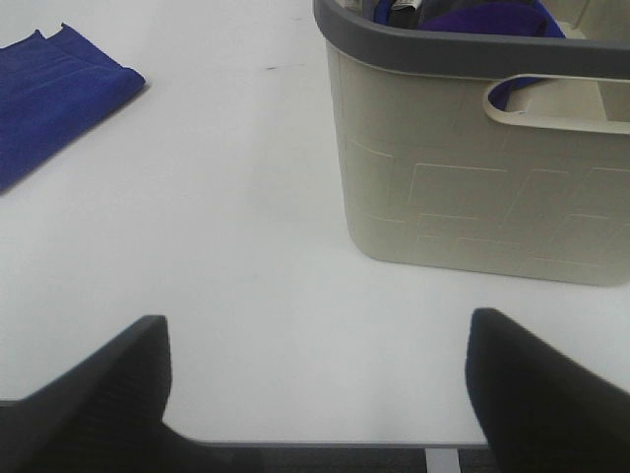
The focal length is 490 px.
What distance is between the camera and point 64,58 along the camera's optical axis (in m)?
0.52

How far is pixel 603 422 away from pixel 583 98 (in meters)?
0.49

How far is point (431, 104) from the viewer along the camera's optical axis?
0.23 m

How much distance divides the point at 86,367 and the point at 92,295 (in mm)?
311

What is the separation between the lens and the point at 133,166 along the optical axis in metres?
0.44

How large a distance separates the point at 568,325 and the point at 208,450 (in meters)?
0.26

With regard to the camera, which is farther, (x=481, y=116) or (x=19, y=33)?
(x=19, y=33)

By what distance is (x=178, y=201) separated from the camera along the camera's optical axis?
421 mm

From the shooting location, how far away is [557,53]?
0.20 meters

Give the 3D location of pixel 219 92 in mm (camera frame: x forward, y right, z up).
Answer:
(496, -97, 128)

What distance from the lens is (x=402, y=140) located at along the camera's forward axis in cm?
25.5

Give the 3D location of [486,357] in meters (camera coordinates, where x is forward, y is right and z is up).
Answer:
(0.109, 0.038, -0.030)

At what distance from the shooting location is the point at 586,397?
7.9cm

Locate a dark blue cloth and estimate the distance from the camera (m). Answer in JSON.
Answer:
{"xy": [493, 18], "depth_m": 0.492}

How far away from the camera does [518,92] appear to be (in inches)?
19.18

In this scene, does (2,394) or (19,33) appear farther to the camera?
(19,33)

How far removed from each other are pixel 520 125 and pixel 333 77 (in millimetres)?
92

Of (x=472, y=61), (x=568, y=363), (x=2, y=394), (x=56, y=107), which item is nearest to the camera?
(x=568, y=363)
